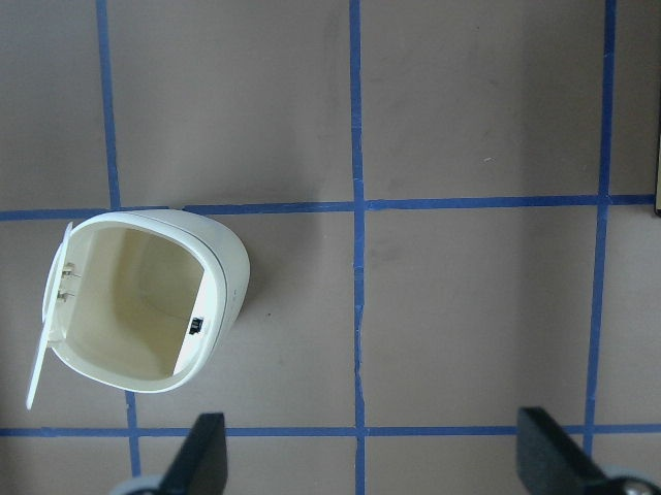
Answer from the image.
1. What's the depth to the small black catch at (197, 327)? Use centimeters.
approx. 35.4 cm
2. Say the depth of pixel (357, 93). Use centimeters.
approx. 45.5 cm
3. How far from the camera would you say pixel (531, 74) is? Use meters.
approx. 0.448 m
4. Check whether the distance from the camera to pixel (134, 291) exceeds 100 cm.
no
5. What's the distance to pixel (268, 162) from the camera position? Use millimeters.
approx. 467 mm
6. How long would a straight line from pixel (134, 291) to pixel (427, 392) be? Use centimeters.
approx. 31.7 cm
